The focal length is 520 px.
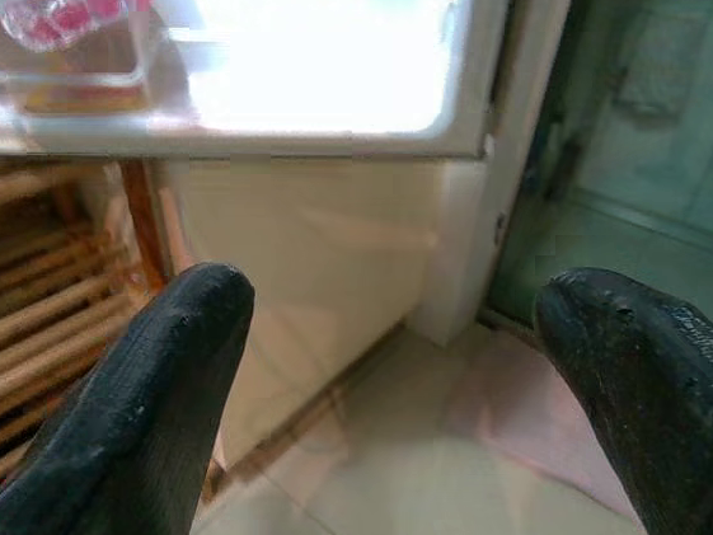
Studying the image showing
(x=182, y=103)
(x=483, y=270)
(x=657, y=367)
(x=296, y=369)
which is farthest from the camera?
(x=483, y=270)

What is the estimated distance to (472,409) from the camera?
3.089 ft

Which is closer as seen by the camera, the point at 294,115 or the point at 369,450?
the point at 294,115

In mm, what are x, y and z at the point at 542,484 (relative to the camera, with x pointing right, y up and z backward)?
(304, -356, -858)

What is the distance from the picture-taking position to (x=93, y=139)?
344 mm

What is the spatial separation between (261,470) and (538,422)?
488 millimetres

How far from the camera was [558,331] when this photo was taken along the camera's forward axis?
0.096 m

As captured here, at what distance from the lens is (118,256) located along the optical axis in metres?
0.574

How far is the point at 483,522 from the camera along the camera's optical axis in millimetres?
822

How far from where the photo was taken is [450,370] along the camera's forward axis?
3.287 ft

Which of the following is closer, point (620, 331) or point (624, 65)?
point (620, 331)

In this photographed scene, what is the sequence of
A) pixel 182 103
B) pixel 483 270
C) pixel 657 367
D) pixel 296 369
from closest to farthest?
1. pixel 657 367
2. pixel 182 103
3. pixel 296 369
4. pixel 483 270

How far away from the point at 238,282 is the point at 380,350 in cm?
94.7

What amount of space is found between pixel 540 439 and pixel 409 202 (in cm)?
47.1

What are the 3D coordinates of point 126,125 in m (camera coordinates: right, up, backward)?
(-0.151, 0.094, -0.335)

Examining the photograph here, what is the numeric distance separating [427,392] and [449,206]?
344 millimetres

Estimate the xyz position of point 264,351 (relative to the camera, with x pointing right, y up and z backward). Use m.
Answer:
(-0.131, -0.120, -0.743)

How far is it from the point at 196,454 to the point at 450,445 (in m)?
0.882

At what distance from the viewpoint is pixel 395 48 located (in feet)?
1.074

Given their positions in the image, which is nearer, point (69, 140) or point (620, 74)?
point (69, 140)

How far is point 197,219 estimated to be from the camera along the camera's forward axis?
524mm

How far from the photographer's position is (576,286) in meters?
0.091

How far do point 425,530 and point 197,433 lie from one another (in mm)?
839
